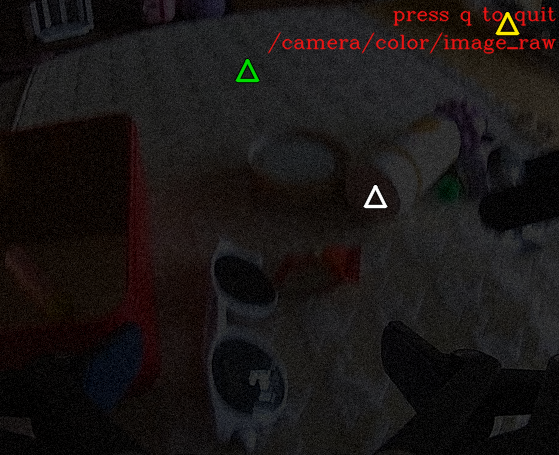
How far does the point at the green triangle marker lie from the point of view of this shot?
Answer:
500 mm
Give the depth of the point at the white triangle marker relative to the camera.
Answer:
295 mm
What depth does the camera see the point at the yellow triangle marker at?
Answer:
668 mm
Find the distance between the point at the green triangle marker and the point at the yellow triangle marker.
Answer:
503 mm
